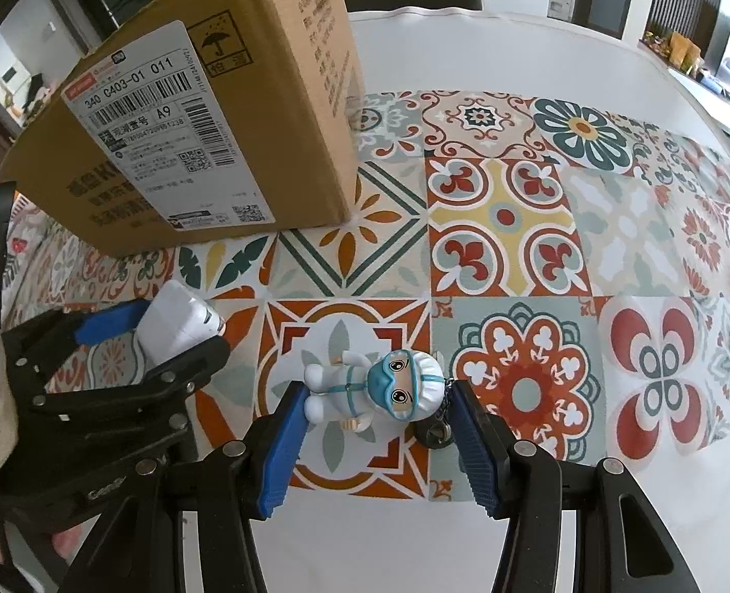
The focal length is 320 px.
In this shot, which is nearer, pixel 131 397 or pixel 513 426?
pixel 131 397

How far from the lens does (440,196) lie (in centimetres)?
18.0

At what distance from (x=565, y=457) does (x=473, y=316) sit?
0.087 metres

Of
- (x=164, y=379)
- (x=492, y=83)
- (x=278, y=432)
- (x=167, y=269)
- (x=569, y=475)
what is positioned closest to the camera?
(x=569, y=475)

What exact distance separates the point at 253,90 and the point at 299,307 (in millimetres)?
111

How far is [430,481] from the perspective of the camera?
0.124m

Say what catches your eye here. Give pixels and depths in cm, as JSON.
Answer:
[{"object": "figurine", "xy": [374, 390], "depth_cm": 9.6}, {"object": "box", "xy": [282, 124], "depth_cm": 10.9}, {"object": "cloth", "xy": [507, 221], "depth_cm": 16.6}, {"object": "charger", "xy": [177, 321], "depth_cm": 14.6}]

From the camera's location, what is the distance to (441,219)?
6.84 inches

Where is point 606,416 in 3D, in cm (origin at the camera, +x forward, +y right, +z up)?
(11.6, 12.1, -6.0)

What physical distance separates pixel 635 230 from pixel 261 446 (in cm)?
23.5

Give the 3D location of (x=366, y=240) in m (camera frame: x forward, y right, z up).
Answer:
(0.176, 0.001, 0.031)

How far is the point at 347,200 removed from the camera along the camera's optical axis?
0.545 feet

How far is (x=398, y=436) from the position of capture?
5.30 inches

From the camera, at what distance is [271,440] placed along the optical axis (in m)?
0.077

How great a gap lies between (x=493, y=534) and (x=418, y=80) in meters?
0.335

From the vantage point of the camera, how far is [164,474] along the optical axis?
0.061 m

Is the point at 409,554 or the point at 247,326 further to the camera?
the point at 247,326

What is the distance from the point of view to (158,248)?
0.204 metres
